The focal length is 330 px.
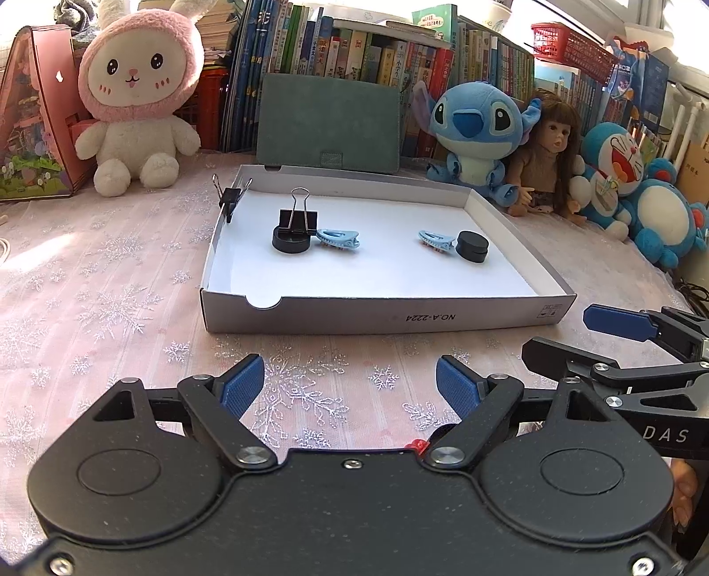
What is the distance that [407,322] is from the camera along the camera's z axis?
0.215 metres

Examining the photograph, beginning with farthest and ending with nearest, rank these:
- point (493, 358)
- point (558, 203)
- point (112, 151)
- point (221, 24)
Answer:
point (558, 203) > point (221, 24) > point (112, 151) > point (493, 358)

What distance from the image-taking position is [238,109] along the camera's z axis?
0.440 meters

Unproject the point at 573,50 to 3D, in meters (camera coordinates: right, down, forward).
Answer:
(0.475, -0.492, 0.460)

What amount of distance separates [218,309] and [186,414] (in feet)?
0.338

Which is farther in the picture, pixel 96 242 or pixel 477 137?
pixel 477 137

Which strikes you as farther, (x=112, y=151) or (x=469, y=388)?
(x=112, y=151)

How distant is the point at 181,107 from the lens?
400 mm

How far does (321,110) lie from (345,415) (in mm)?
417

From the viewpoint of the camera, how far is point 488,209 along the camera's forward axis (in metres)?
0.382

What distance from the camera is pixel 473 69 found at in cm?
51.2

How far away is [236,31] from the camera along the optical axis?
0.368 m

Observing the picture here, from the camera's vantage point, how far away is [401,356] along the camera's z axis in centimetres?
20.9

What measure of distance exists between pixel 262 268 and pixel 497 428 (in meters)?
0.214

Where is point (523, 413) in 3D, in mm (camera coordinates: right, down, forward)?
(52, 41, 85)

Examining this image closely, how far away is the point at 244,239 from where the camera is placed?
0.905 feet

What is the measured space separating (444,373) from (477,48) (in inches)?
24.80

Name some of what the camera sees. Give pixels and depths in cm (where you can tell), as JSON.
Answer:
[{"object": "black binder clip", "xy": [298, 218], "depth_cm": 27.7}, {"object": "Doraemon", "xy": [629, 177]}, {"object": "shallow white box lid", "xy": [381, 317], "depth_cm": 20.7}, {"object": "pink rabbit", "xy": [138, 98], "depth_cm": 27.6}, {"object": "black disc", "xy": [290, 242], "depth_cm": 26.8}, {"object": "green folder", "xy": [330, 122], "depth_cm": 44.1}]
